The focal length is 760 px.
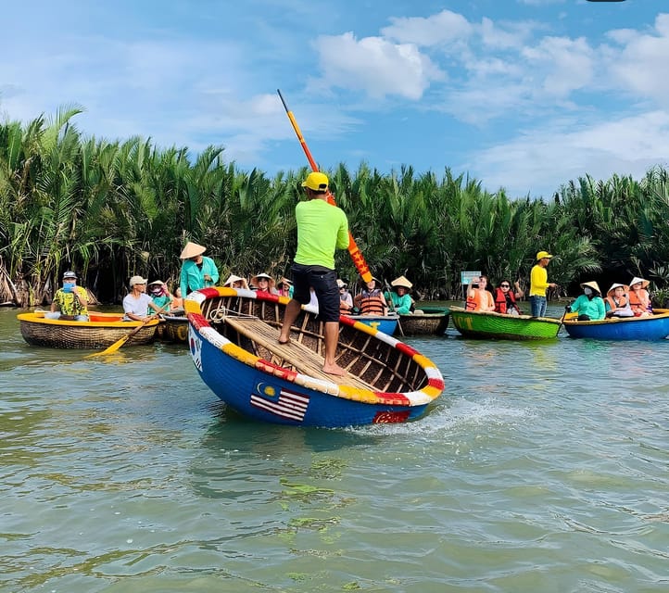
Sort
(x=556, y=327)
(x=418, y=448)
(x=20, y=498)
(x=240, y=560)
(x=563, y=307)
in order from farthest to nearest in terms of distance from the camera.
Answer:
(x=563, y=307)
(x=556, y=327)
(x=418, y=448)
(x=20, y=498)
(x=240, y=560)

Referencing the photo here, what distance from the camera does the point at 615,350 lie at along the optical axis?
12289 millimetres

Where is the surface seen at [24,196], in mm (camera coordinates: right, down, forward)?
(-8064, -2592, 19797)

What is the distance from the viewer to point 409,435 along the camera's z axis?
618 cm

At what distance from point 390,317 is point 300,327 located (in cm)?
515

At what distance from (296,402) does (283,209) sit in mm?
18410

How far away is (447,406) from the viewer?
25.0 feet

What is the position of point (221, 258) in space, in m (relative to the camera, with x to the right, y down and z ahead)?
(-3.25, -1.08, 21.94)

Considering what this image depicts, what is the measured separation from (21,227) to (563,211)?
20218mm

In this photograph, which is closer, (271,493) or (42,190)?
(271,493)

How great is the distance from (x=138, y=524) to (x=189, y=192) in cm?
1675

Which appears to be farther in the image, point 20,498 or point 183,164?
point 183,164

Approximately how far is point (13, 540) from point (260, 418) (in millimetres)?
2524

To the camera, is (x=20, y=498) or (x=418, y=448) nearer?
(x=20, y=498)

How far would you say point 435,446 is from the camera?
589cm

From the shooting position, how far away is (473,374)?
32.2 ft

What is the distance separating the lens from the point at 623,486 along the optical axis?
16.3ft

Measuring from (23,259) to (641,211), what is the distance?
19454 mm

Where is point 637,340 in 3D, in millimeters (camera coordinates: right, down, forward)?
(5470, 796, 13758)

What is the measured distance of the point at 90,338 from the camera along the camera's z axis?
1140cm

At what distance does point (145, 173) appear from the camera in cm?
2077

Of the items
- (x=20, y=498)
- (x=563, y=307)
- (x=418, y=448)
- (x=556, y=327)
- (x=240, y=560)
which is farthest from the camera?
(x=563, y=307)

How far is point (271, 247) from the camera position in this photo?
22531 mm
